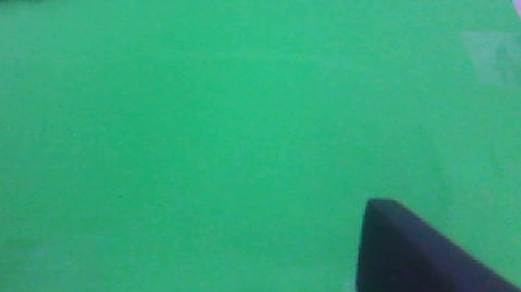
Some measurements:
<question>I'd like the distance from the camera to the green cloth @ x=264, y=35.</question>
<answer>50.6 centimeters</answer>
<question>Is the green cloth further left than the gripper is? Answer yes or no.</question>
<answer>no</answer>
